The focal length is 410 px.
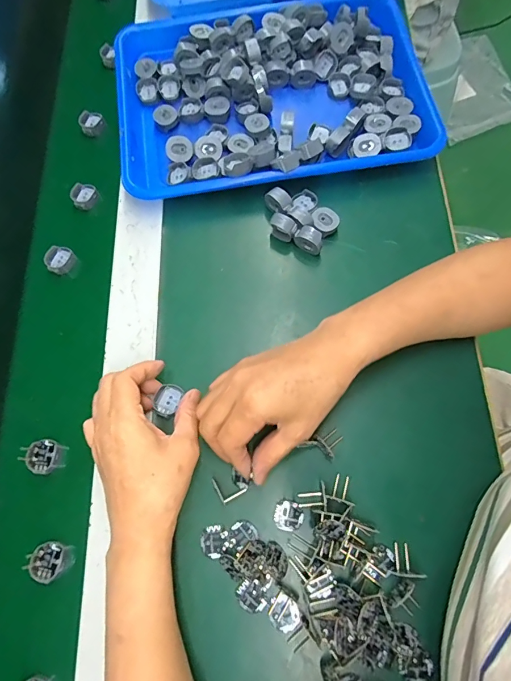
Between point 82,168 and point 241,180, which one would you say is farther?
point 82,168

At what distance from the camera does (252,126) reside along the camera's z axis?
43.5 cm

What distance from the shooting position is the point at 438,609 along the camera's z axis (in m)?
0.305

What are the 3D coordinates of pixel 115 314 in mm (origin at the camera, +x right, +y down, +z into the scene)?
(-136, -26, 401)

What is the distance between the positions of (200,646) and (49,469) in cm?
19.0

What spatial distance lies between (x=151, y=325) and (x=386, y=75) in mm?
375

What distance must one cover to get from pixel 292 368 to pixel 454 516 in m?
0.184

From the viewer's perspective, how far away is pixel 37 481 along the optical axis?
1.223 feet

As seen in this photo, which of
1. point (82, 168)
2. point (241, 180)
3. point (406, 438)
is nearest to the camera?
point (406, 438)

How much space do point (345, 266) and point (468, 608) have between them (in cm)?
28.7

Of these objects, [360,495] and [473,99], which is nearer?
[360,495]

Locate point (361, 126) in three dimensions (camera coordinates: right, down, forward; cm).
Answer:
(11.2, -22.7, 43.7)

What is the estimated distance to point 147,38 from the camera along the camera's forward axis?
0.486 meters

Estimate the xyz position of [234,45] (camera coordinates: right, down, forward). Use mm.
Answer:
(-24, -338, 471)

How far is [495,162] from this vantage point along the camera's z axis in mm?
1325

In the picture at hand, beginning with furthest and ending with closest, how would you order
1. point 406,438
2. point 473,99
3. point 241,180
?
point 473,99 > point 241,180 > point 406,438

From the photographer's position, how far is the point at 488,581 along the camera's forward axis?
10.39 inches

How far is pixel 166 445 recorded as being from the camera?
1.023 feet

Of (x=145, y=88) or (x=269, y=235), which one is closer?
(x=269, y=235)

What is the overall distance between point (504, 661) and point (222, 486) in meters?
0.210

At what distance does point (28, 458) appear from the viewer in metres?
0.358

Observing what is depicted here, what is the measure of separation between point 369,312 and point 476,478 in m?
0.168

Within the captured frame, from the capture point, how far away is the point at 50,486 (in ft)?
1.232
